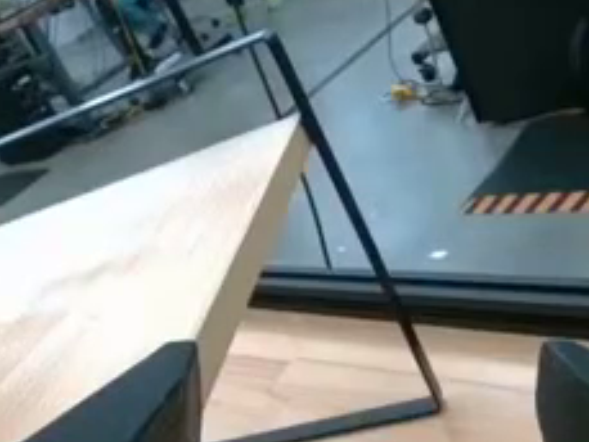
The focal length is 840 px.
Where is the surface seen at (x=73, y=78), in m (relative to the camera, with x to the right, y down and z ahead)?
(-1.490, -0.961, 5.635)

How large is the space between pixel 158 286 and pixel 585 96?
253.9 centimetres

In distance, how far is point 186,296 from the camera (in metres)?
0.22

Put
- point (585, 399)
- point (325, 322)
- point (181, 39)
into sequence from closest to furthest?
point (585, 399)
point (325, 322)
point (181, 39)

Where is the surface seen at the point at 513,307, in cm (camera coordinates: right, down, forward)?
(10.2, 4.0, 38.8)

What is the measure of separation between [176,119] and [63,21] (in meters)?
1.32

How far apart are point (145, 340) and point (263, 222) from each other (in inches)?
2.34

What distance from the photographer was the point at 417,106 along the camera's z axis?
333.5cm

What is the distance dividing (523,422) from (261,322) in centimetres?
20.8

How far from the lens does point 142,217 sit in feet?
0.95

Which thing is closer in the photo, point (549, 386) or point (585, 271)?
point (549, 386)

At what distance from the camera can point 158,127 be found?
16.085 feet

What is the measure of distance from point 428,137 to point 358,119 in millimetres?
557

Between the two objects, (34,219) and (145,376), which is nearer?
(145,376)

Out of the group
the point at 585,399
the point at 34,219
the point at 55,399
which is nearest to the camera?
the point at 585,399

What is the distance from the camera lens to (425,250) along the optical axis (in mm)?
2327

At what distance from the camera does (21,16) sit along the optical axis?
17.063ft

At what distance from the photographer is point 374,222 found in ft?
8.62

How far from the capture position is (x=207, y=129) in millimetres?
4367

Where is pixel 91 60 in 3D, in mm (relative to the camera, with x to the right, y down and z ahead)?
(-1373, -1085, 5654)

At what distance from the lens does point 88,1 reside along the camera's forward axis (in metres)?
5.46

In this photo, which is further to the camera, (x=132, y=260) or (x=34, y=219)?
(x=34, y=219)

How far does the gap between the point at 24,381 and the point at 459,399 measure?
8.38 inches
